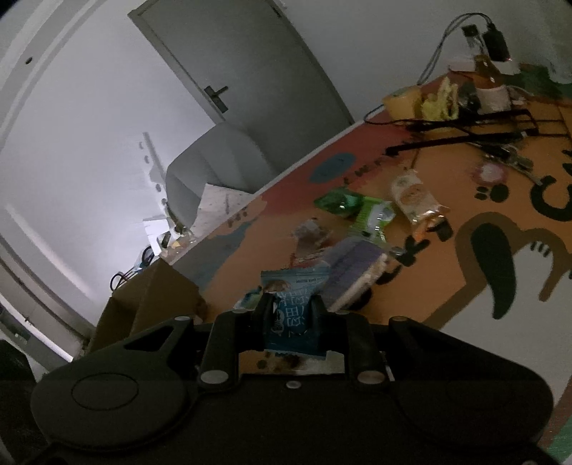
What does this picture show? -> A black gripper holds a clear bottle of blue liquid above a colourful patterned surface scattered with packets and other small items, with a grey door and a chair in the background.
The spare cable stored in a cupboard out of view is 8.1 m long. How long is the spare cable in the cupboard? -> The spare cable is 8.1 m long.
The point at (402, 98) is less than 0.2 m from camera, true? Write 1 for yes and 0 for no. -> 0
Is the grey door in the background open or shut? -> The door looks shut.
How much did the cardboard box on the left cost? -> Can't tell from the photo.
